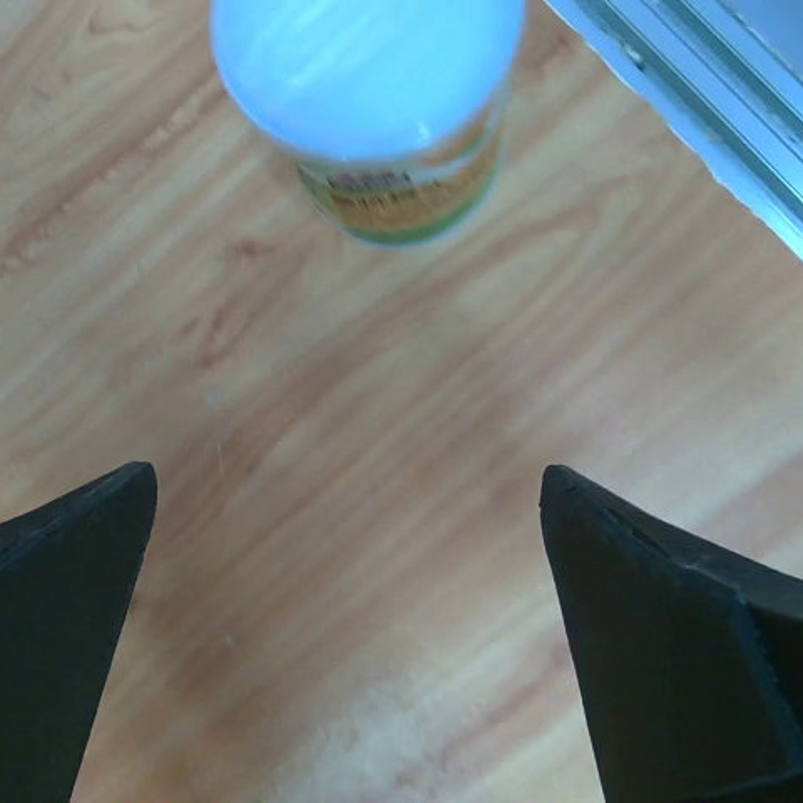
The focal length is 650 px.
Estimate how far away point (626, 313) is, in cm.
22.3
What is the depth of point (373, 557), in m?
0.232
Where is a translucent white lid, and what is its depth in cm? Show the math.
Pixel: (342, 79)
Opposite edges: (223, 81), (502, 81)
Size in pixels = 502 - 223 = 279 px
Physical size: about 6.7 cm
Distance from the camera = focal length * physical size / size in pixels = 650 * 6.7 / 279 = 15.6 cm
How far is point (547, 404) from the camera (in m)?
0.225
